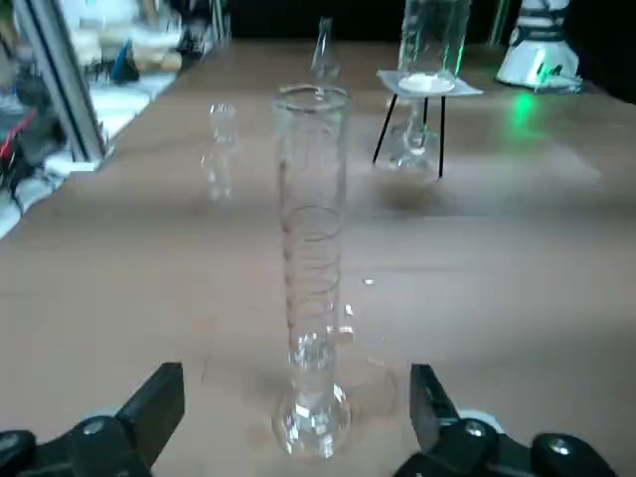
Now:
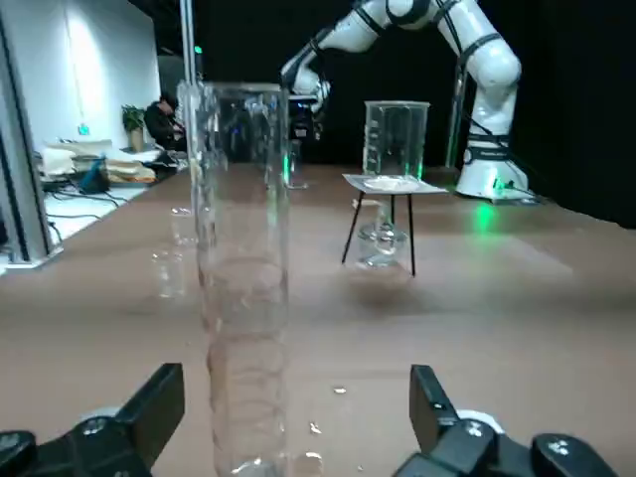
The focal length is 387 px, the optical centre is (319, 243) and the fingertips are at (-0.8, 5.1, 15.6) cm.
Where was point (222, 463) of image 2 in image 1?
[293, 338]
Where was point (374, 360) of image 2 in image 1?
[398, 257]
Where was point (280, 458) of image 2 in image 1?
[331, 336]
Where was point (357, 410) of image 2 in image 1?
[382, 298]
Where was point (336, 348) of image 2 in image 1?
[366, 245]
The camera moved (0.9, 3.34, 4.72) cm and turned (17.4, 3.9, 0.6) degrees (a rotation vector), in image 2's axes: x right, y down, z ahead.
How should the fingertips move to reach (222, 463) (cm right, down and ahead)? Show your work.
Same point in image 1: (293, 338)
Lens distortion: small
With the camera's turn undone = (293, 338) rotated by (-17.4, -3.9, -0.6) degrees = (263, 479)
Disparity in x = 263 - 222 = 41 px
Pixels from centre = 263 - 319 = -56 px
Depth = (focal length · move right - pixels from centre · move ahead) / disparity = (387 · 0.9 - (-56) · 4.72) / 41 = (348.3 - (-264.32)) / 41 = 612.62 / 41 = 14.9 cm
Right of the camera = (x - centre x) · depth / focal length = (222 - 319) · 14.9 / 387 = -3.7 cm
Down from the camera = (y - centre y) · depth / focal length = (463 - 243) · 14.9 / 387 = 8.5 cm
From the fingertips = (right, down, depth) - fingertips = (-3.7, 8.5, 14.9) - (-0.8, 5.1, 15.6) = (-2.9, 3.4, -0.7) cm
Between the fingers? no
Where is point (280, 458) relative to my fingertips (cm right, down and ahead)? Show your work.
Same point in image 1: (331, 336)
Lens distortion: small
With the camera's turn undone = (331, 336) rotated by (-17.4, -3.9, -0.6) degrees = (306, 475)
Disparity in x = 306 - 280 = 26 px
Pixels from centre = 306 - 319 = -13 px
Depth = (focal length · move right - pixels from centre · move ahead) / disparity = (387 · 0.9 - (-13) · 4.72) / 26 = (348.3 - (-61.36)) / 26 = 409.66 / 26 = 15.8 cm
Right of the camera = (x - centre x) · depth / focal length = (280 - 319) · 15.8 / 387 = -1.6 cm
Down from the camera = (y - centre y) · depth / focal length = (458 - 243) · 15.8 / 387 = 8.8 cm
From the fingertips = (right, down, depth) - fingertips = (-1.6, 8.8, 15.8) - (-0.8, 5.1, 15.6) = (-0.8, 3.7, 0.2) cm
Between the fingers? no
